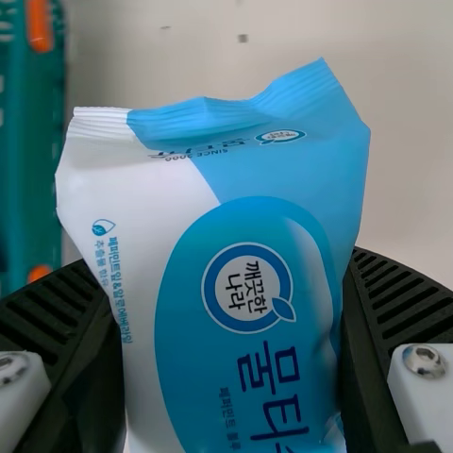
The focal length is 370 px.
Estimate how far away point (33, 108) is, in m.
0.20
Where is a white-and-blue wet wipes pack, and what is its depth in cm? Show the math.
Position in the image: (210, 211)
Edge pixels: (83, 256), (349, 256)
Apparent span = 349 - 83 = 266 px
True span ≈ 6.4 cm
Distance from the camera = focal length · true span / apparent span = 370 · 6.4 / 266 = 8.9 cm
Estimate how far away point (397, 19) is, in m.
0.29
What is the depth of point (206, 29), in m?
0.28
